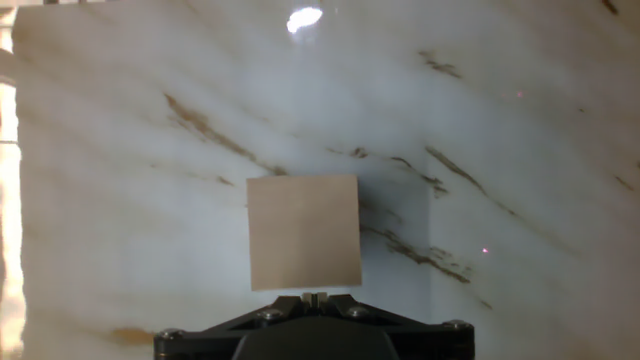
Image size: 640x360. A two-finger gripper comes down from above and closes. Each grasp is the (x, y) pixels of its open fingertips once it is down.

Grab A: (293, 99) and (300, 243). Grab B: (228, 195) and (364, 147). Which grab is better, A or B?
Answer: B

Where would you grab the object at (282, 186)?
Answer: [[239, 229], [374, 221]]

